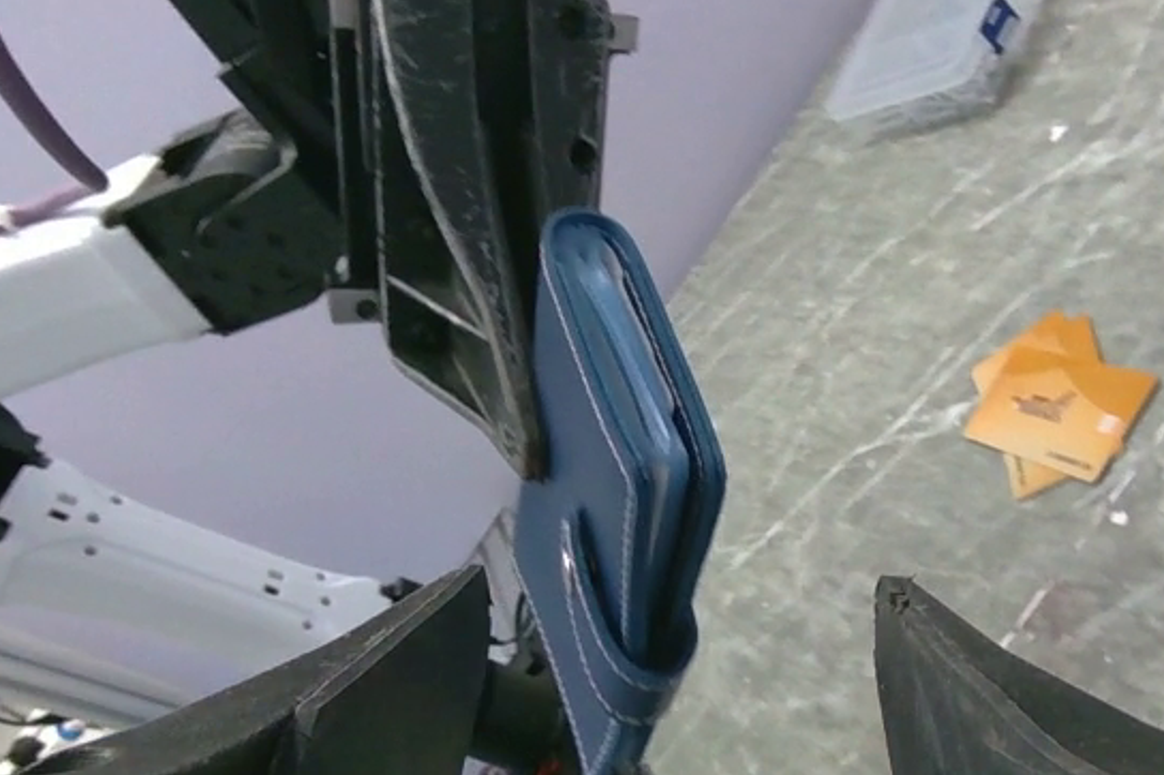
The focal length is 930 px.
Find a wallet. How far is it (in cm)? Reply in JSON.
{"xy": [623, 499], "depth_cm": 16.2}
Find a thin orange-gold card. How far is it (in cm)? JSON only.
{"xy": [1064, 403], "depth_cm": 43.0}
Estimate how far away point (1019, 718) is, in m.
0.09
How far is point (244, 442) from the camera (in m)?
0.77
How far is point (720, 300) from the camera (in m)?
0.75
